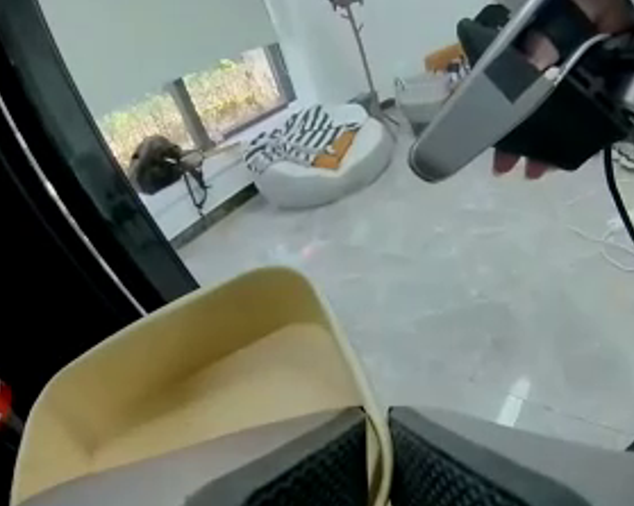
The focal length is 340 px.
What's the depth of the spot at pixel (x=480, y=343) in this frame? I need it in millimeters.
918 millimeters.
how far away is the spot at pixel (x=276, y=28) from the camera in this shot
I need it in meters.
2.45 meters.
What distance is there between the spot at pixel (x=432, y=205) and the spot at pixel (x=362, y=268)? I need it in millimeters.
523 millimeters.
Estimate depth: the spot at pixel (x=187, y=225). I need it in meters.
2.16 meters.
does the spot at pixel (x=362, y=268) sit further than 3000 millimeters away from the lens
Nope.
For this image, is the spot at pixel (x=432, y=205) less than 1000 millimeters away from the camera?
Nope.
